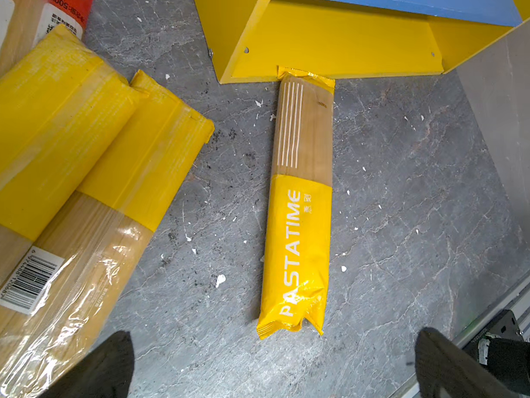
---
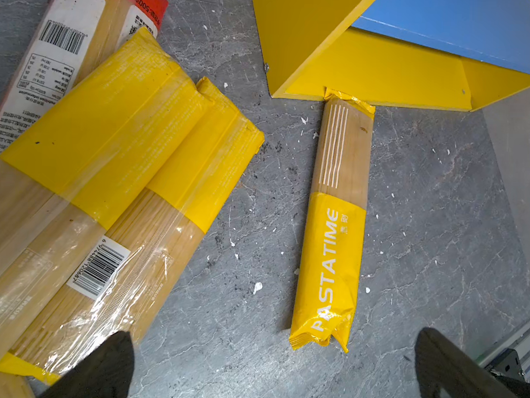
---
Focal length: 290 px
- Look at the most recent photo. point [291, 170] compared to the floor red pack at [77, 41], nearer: the floor red pack at [77, 41]
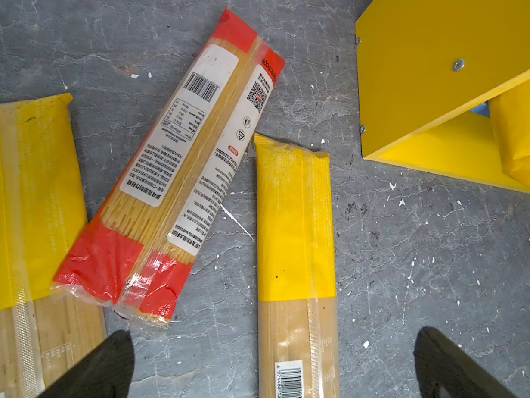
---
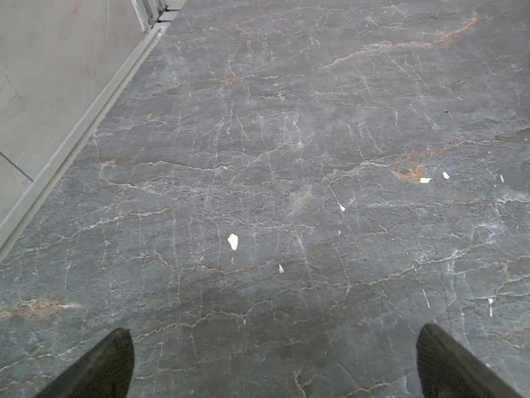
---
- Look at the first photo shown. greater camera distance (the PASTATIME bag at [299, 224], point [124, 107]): the PASTATIME bag at [299, 224]
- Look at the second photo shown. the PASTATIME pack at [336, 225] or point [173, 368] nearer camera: point [173, 368]
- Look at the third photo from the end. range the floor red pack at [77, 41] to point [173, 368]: 0.274 m
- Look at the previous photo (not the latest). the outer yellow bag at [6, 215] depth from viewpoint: 0.210 m
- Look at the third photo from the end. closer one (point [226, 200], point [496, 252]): point [226, 200]
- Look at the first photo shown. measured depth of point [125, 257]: 0.251 m
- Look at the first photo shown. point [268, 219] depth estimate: 0.324 m
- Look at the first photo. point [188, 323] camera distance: 0.282 m
